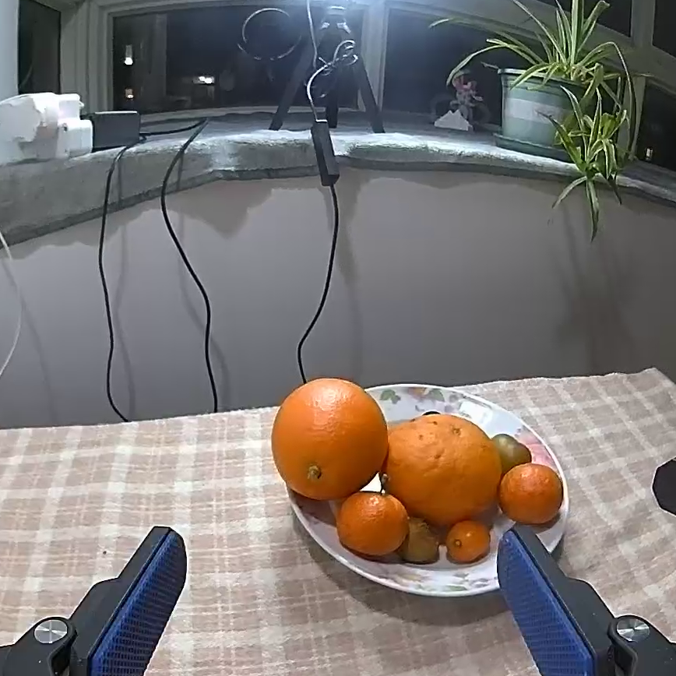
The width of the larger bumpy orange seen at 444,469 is 0.067m.
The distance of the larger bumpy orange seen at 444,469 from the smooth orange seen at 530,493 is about 0.052m.
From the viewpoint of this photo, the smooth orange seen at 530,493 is 0.249m away.
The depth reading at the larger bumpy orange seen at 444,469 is 0.254m.
